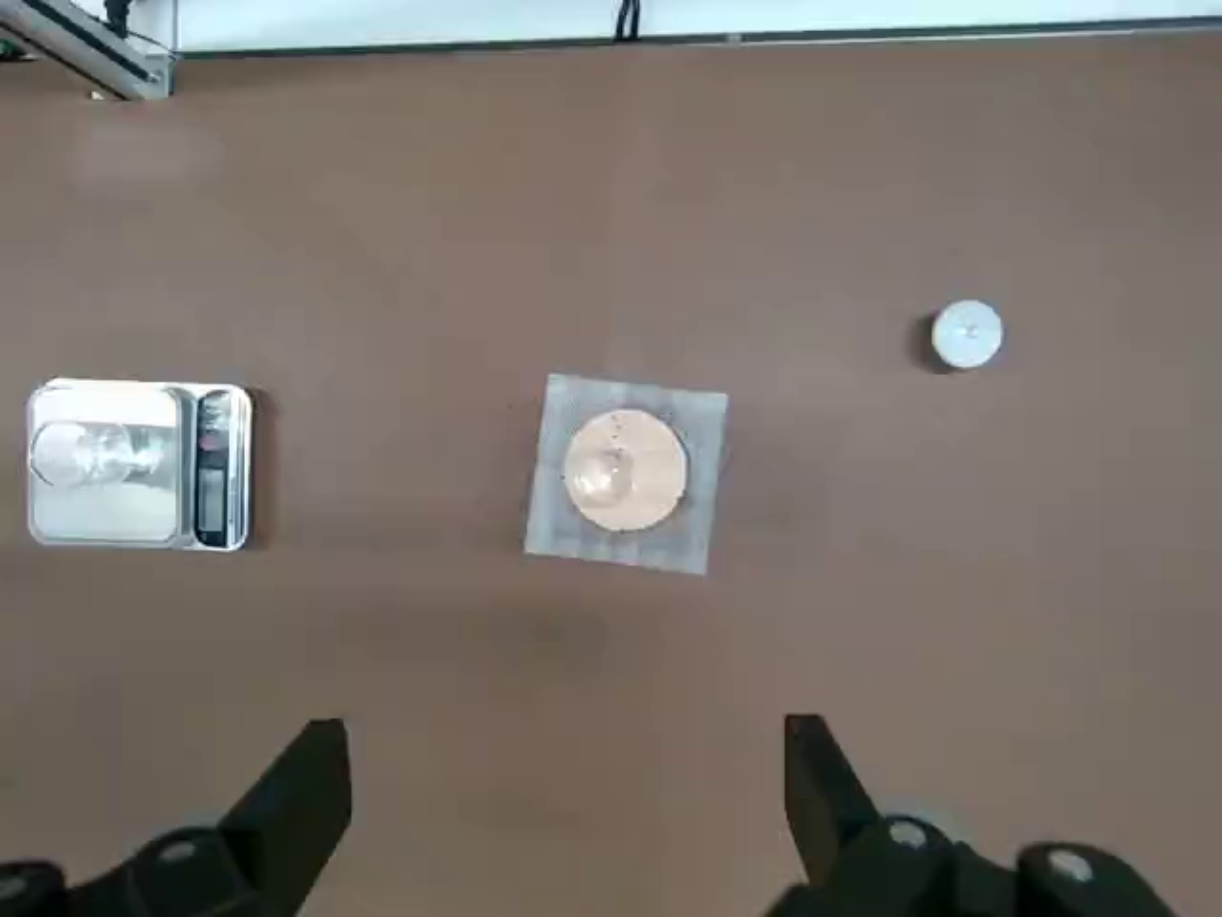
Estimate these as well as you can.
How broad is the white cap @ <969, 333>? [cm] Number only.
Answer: 5.3
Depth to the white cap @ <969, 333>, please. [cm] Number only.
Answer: 56.8
